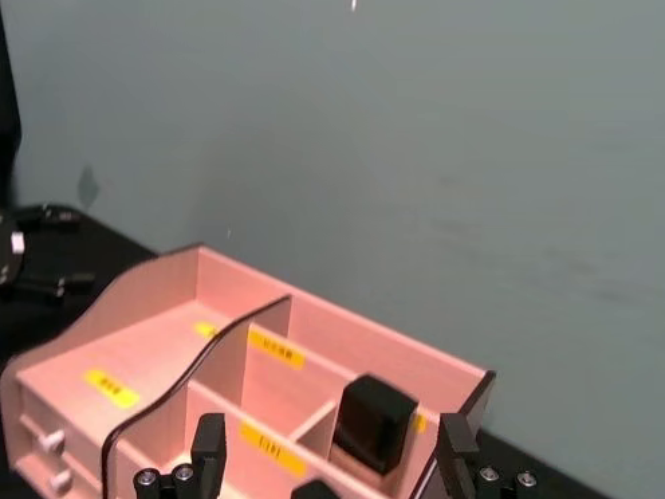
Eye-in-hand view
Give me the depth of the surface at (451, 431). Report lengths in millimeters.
Looks like 153 mm.

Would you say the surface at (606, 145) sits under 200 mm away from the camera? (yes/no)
No.

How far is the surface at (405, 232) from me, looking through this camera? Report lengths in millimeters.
530 mm from the camera.

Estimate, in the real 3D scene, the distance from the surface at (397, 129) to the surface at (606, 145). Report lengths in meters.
It comes to 0.181 m.

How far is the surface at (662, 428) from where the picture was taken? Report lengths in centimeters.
The surface at (662, 428) sits about 42.8 cm away.

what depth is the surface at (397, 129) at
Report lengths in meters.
0.510 m.

